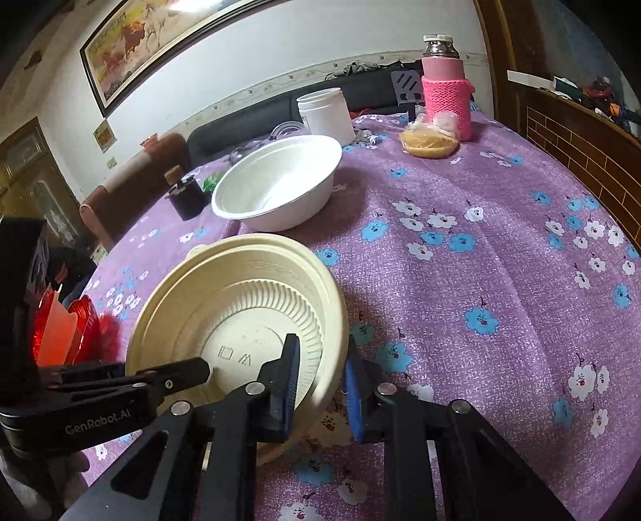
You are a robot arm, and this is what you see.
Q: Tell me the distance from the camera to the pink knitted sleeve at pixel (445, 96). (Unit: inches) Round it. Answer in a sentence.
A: The distance between the lens and the pink knitted sleeve at pixel (445, 96) is 10 inches.
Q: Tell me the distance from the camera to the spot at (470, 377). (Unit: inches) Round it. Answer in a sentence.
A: The distance between the lens and the spot at (470, 377) is 4 inches.
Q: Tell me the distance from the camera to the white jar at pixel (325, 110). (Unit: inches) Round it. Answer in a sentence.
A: The distance between the lens and the white jar at pixel (325, 110) is 13 inches.
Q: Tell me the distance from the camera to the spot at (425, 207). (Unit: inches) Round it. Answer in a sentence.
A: The distance between the lens and the spot at (425, 207) is 8 inches.
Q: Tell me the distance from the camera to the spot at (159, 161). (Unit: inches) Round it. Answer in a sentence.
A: The distance between the lens and the spot at (159, 161) is 52 inches.
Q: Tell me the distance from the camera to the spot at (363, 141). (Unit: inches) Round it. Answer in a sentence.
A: The distance between the lens and the spot at (363, 141) is 15 inches.
